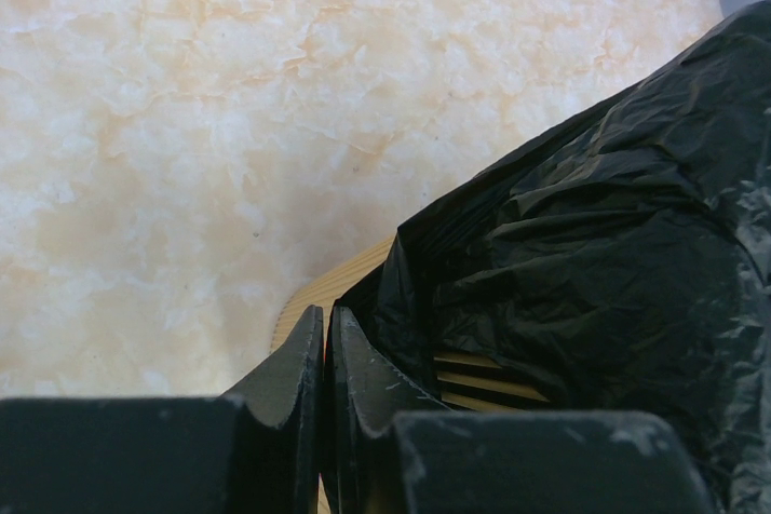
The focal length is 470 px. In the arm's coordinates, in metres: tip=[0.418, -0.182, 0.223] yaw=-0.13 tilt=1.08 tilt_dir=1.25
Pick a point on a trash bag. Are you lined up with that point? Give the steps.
Trash bag: at (584, 269)
Going straight down, the gripper lands at: (327, 319)
Gap right in the picture ~ 0.036 m
Gap up in the picture ~ 0.009 m
Picture right, in the arm's axes = (cos(yaw), sin(yaw)) = (cos(-0.13), sin(-0.13)) = (0.992, -0.130)
Picture up, in the arm's axes = (-sin(yaw), cos(yaw)) = (0.130, 0.992)
Move = gap right * picture right + gap up * picture up = 0.036 * (0.992, -0.130) + 0.009 * (0.130, 0.992) = (0.037, 0.004) m
Target = tip + move = (0.418, -0.182) + (0.037, 0.004) = (0.455, -0.178) m
Distance to move = sqrt(0.037**2 + 0.004**2) = 0.037 m
Lined up (within 0.02 m)? 0.037 >= 0.02, so no
